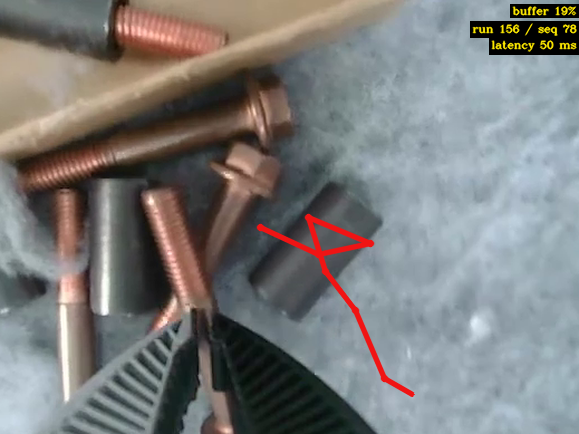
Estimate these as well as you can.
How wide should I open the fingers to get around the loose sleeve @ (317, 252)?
1.9 centimeters
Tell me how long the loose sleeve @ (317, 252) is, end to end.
3.8 centimeters
